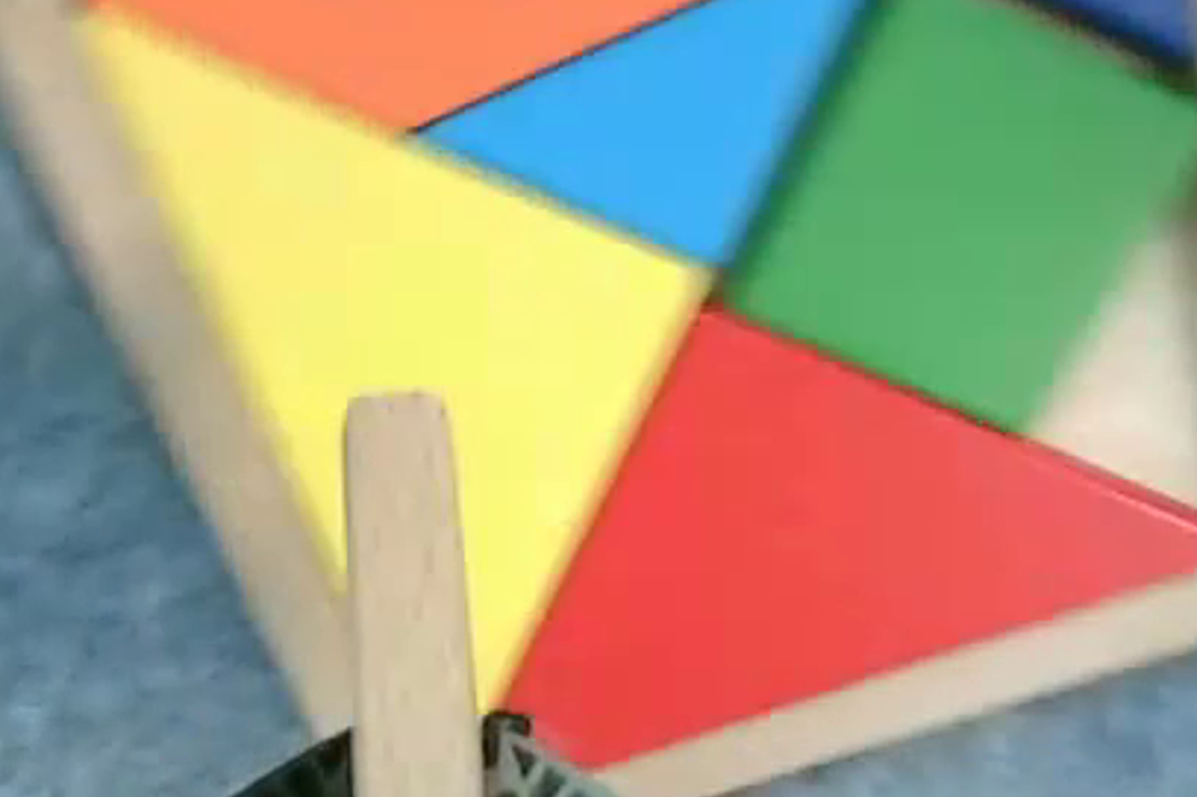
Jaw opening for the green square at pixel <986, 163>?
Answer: 3.4 cm.
